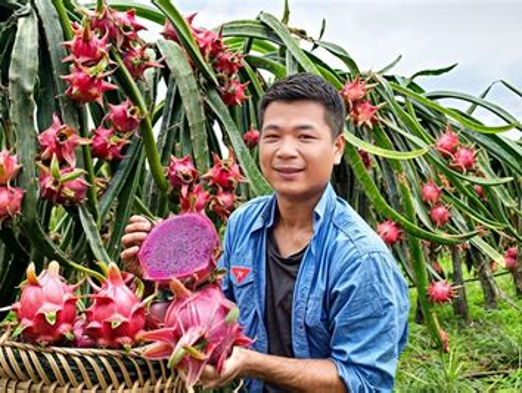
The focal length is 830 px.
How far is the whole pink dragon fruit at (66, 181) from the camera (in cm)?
119.9
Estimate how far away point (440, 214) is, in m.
1.99
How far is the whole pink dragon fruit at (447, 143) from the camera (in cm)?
209.7
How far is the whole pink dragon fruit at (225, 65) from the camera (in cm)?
167.1
